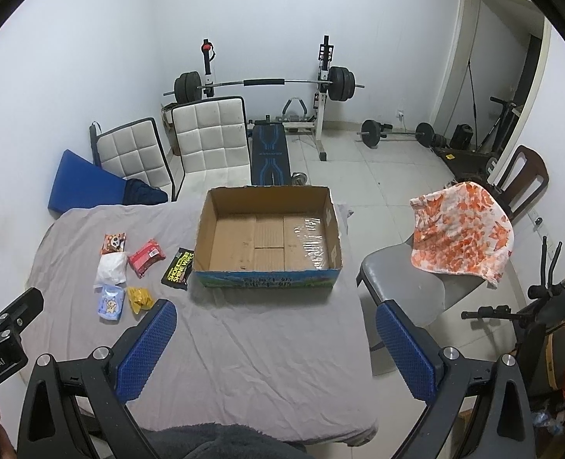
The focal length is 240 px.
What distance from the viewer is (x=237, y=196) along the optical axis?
668 mm

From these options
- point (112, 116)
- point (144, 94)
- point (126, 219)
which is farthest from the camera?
point (144, 94)

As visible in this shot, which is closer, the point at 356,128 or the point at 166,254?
the point at 166,254

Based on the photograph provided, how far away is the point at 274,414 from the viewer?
0.401 meters

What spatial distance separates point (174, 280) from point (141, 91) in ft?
5.368

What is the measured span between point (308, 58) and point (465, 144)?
229.7 cm

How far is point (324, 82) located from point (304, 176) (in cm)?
84.2

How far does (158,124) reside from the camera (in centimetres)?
180.3

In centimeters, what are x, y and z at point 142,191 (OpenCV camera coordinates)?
(-75.5, -20.6, 112.5)

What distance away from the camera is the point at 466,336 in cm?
111.1

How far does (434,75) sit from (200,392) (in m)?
3.134

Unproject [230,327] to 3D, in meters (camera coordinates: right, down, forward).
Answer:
(-0.122, 0.230, 0.523)

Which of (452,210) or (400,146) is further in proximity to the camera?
(400,146)

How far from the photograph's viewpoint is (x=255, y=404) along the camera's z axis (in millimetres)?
413

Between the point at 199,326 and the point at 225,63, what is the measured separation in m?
2.129

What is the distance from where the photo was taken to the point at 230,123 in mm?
1162

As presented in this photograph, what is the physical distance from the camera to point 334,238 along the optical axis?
591mm

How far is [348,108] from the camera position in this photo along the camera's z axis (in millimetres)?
2250

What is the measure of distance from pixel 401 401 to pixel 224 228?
123.1cm

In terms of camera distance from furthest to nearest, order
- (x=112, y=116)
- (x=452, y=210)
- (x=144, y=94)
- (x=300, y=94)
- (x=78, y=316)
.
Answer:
(x=300, y=94) > (x=144, y=94) > (x=112, y=116) > (x=452, y=210) > (x=78, y=316)

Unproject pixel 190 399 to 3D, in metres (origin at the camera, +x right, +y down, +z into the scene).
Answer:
(-0.203, 0.381, 0.407)

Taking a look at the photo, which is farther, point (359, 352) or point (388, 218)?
point (388, 218)

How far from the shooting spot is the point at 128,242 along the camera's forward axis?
0.657 m
